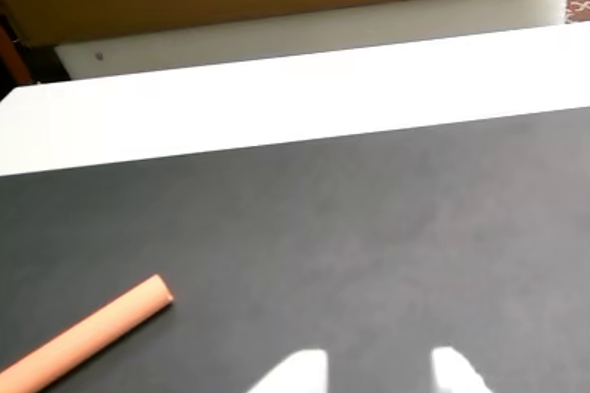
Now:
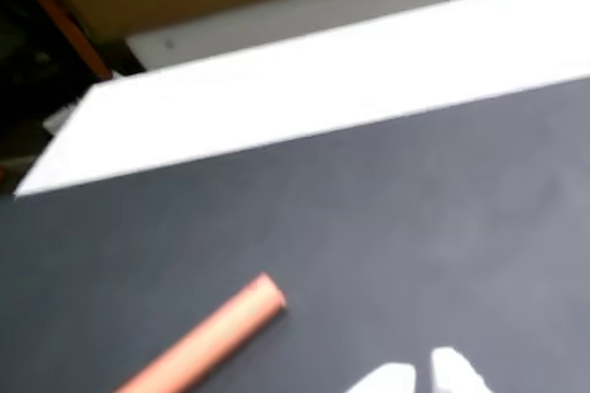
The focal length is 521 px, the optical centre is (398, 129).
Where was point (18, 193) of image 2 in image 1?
out of view
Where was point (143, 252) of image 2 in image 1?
[39, 247]
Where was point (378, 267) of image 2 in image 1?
[264, 272]
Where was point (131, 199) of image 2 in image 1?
[34, 197]
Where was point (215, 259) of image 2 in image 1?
[110, 258]
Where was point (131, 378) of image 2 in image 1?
[10, 361]
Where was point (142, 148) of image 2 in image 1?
[53, 150]
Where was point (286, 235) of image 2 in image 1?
[183, 240]
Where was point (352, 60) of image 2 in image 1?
[273, 88]
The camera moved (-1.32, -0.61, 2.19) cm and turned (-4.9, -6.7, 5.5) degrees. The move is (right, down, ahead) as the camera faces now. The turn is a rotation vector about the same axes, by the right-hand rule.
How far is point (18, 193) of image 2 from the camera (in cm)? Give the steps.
Match in image 1: out of view, so can't triangulate
Depth ≈ 22.8 cm
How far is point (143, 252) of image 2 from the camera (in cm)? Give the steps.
Match in image 1: (39, 247)
Lens distortion: small
Without the rotation = (39, 247) rotated by (4.9, 6.7, -5.5) degrees = (137, 223)
Disparity in y = 223 - 252 = -29 px
Pixels from centre = 223 - 129 = 94 px
Depth = (focal length * move down - pixels from centre * move ahead) / disparity = (521 * (-0.61) - 94 * 2.19) / (-29) = (-317.81 - 205.86) / (-29) = -523.67 / (-29) = 18.1 cm
